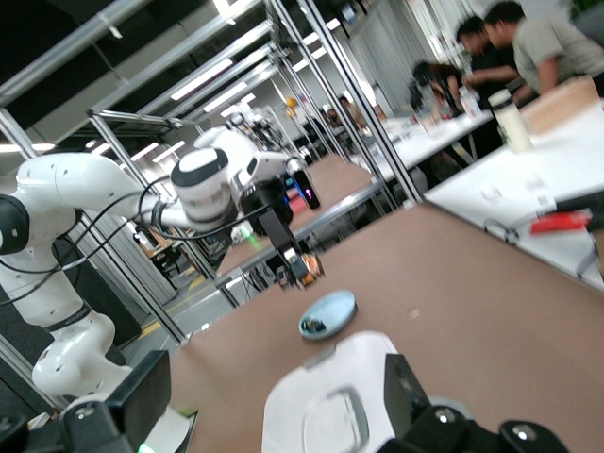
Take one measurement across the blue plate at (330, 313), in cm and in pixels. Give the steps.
Actual span ≈ 18.1 cm
Edge pixels: (307, 337), (351, 292)
Apparent span = √((351 − 307)² + (337 − 292)²) = 63 px
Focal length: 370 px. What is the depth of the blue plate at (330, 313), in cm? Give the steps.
Distance = focal length × actual span ÷ apparent span = 370 × 18.1 ÷ 63 = 106.3 cm
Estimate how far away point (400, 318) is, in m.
0.86
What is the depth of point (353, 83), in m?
1.35
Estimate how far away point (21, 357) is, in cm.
159.3
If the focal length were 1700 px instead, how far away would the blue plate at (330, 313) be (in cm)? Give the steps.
Distance = focal length × actual span ÷ apparent span = 1700 × 18.1 ÷ 63 = 488.4 cm
